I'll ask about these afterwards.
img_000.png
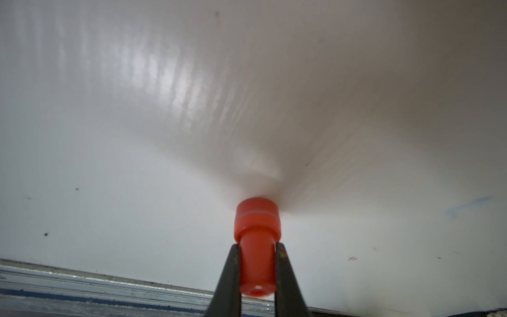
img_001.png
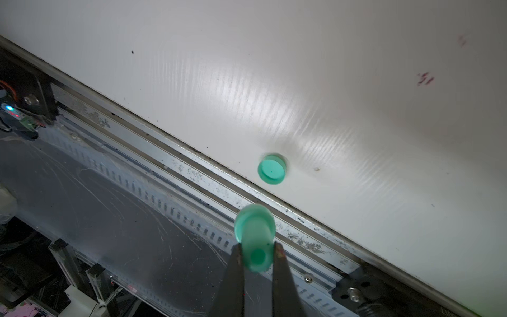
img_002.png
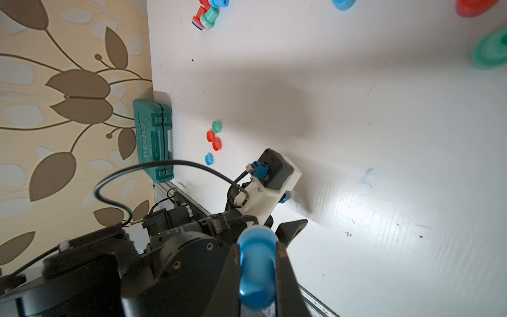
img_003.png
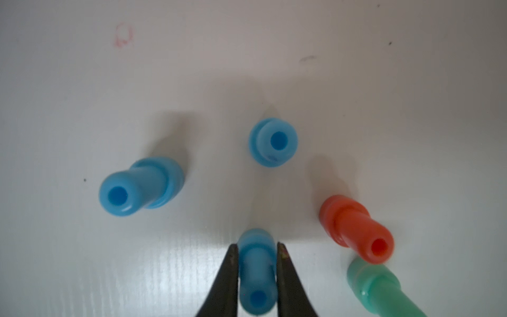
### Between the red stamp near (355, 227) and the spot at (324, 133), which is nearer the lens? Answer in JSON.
{"estimate": "red stamp near (355, 227)"}

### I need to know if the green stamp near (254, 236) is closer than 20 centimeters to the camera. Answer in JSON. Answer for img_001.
{"estimate": true}

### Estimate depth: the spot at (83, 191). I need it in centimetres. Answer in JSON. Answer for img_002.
{"estimate_cm": 60.7}

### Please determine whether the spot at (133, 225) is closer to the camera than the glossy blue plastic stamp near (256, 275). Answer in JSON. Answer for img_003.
{"estimate": false}

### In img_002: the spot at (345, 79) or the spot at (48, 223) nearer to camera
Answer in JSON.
{"estimate": "spot at (345, 79)"}

